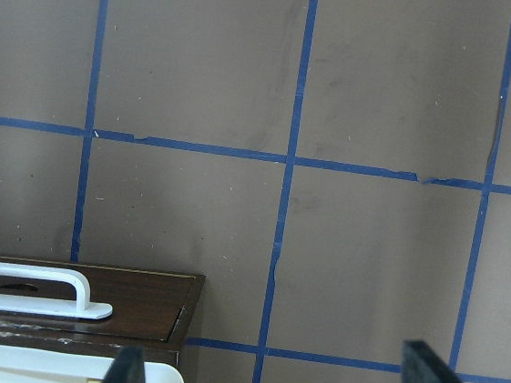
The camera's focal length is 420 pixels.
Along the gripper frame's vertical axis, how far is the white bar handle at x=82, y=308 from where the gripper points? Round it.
Shift 0.05 m down.
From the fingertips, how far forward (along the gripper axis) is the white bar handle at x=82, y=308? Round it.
0.18 m ahead.
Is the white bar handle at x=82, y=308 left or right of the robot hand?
Looks like left.
